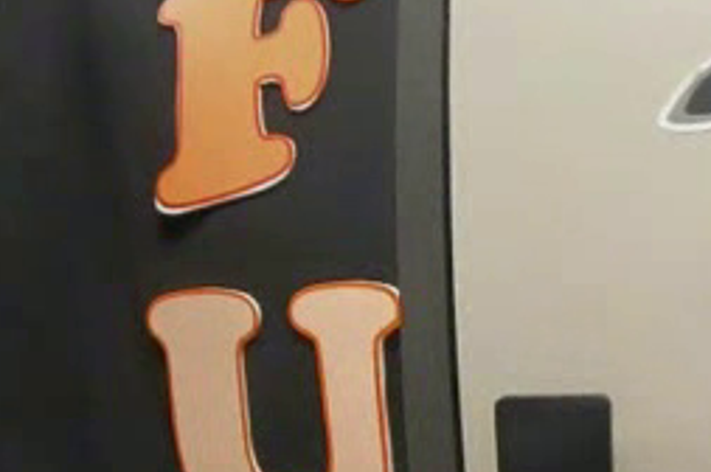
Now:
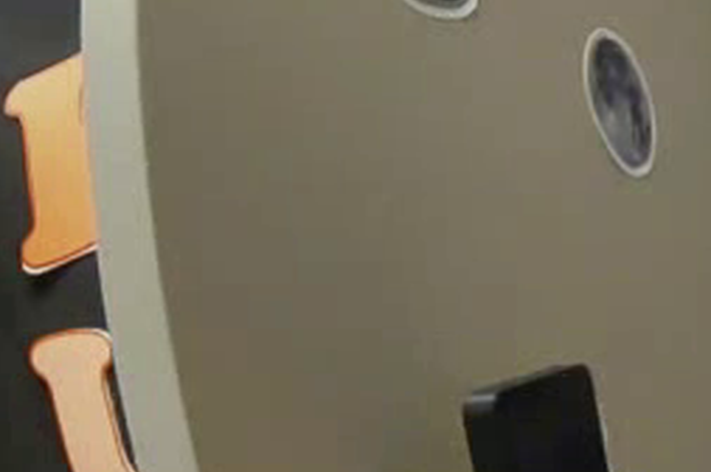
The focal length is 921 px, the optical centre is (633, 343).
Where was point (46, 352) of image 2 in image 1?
[169, 311]
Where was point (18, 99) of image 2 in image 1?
[176, 7]
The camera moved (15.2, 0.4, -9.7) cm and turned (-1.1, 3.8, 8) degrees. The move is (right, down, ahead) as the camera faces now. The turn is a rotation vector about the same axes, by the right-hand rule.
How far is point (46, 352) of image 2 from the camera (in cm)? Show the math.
In image 1: (169, 311)
Lens distortion: too large to triangulate
Depth by eye ≈ 93.1 cm
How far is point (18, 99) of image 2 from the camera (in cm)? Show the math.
In image 1: (176, 7)
Lens distortion: too large to triangulate
Depth by eye ≈ 92.8 cm
